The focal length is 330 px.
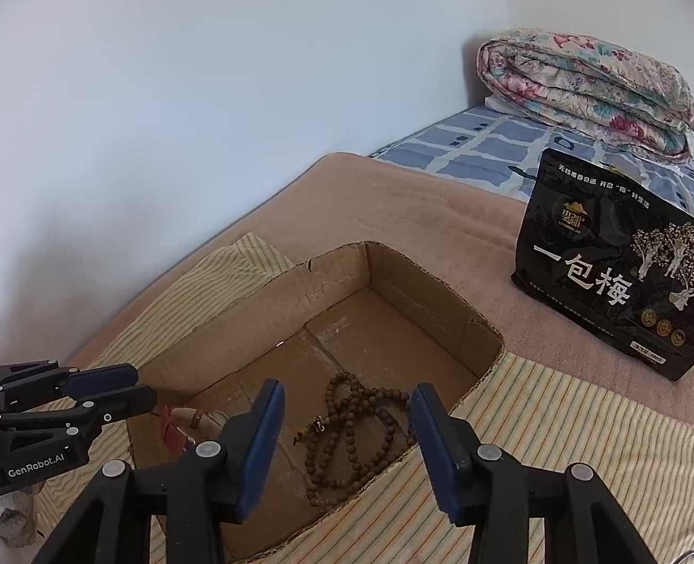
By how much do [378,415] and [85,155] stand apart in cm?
42.9

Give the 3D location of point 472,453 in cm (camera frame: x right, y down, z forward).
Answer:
(3.3, 4.5, 7.4)

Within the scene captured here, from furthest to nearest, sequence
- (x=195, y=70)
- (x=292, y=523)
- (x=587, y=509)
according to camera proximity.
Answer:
(x=195, y=70)
(x=292, y=523)
(x=587, y=509)

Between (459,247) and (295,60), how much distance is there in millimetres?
397

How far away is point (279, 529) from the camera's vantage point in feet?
0.583

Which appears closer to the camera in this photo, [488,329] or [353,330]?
[488,329]

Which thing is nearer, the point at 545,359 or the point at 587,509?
the point at 587,509

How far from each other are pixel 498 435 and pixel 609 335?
162 millimetres

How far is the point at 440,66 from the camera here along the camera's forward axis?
0.743 m

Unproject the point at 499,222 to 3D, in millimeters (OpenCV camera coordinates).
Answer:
(205, -82, 405)

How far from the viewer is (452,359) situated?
26.4 centimetres

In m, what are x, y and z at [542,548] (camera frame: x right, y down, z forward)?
(0.136, 0.179, 0.139)

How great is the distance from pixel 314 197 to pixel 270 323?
27.4cm

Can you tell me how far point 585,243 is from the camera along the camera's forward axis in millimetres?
247

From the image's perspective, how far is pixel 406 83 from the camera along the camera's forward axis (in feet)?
2.203

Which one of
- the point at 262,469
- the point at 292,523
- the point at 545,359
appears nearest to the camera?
the point at 262,469

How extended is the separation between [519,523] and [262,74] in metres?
0.551

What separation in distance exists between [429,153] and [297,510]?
65.3 cm

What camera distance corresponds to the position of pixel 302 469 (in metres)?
0.212

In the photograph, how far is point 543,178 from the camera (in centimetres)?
26.3

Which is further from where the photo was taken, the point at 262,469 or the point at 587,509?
the point at 262,469

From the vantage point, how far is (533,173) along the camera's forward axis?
0.518 metres

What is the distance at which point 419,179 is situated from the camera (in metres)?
0.507
